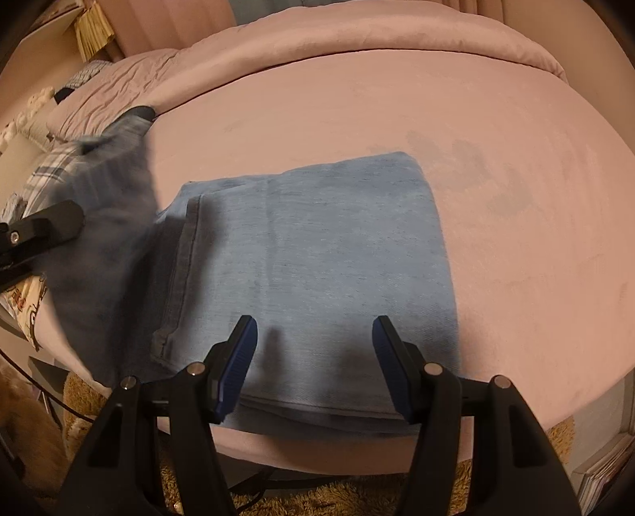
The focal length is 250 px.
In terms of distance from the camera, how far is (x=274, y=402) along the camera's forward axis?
12.2cm

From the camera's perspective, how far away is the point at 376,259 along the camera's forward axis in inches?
5.97

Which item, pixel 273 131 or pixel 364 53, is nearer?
pixel 273 131

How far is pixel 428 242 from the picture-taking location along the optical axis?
0.149 m

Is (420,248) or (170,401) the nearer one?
(170,401)

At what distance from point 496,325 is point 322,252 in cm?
12.6

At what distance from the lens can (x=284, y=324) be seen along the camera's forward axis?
0.476ft

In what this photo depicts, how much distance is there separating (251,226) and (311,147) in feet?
0.405

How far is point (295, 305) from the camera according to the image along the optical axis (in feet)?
0.489

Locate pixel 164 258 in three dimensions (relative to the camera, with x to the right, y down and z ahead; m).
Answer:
(-0.141, 0.001, 0.195)

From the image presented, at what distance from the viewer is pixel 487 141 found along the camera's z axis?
19.3 cm

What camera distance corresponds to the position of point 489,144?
0.191 meters

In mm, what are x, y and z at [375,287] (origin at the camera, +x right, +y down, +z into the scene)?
(35, 18, 144)

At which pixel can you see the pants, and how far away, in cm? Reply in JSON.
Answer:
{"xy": [309, 253], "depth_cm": 16.1}

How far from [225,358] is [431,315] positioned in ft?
0.366

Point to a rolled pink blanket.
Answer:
(397,40)

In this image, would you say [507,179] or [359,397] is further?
[507,179]

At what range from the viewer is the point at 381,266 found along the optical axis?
0.490 feet

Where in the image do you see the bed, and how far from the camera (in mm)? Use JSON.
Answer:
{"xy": [518, 237], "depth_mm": 142}

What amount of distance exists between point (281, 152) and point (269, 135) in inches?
2.02
